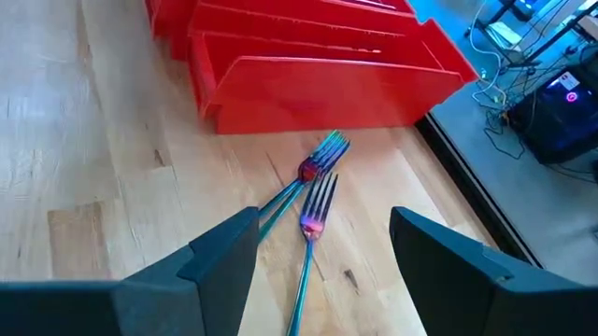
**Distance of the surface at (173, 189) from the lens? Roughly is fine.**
Approx. 9 inches.

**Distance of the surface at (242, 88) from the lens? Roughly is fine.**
Approx. 9 inches.

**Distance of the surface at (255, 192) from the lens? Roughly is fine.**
Approx. 10 inches.

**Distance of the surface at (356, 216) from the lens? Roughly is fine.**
Approx. 11 inches.

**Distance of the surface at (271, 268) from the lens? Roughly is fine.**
Approx. 9 inches.

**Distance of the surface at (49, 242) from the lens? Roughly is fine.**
Approx. 8 inches.

